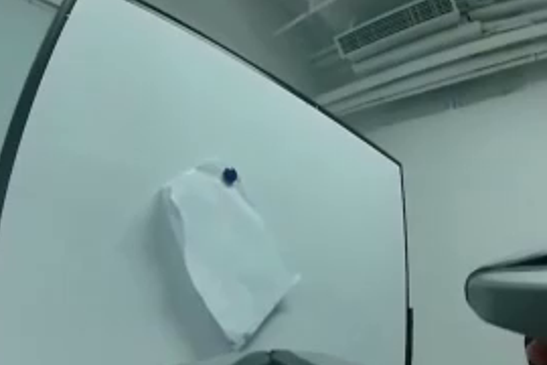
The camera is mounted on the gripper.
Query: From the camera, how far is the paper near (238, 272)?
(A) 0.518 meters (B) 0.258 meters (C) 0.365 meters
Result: A
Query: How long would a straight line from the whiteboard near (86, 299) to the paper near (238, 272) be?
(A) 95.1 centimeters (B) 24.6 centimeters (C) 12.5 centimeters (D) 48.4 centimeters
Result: B
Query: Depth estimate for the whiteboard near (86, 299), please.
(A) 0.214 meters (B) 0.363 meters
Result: B
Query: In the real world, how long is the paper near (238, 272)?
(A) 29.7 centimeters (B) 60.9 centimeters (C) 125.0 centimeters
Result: A
